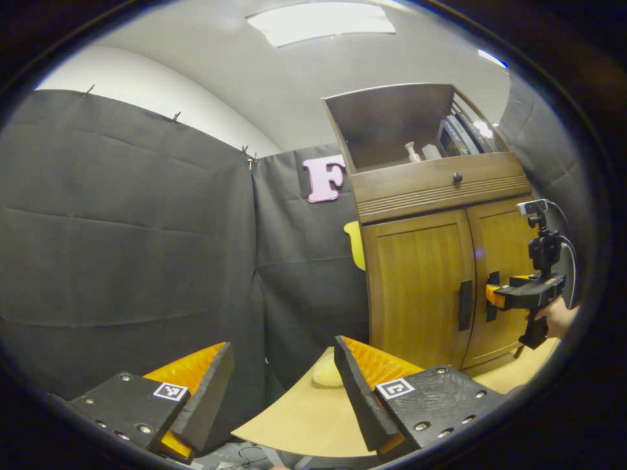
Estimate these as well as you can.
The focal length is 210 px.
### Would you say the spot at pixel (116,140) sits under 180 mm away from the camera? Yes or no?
no

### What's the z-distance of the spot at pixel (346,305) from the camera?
788 mm

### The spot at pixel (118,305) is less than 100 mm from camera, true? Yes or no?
no

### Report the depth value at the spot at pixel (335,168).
893 mm

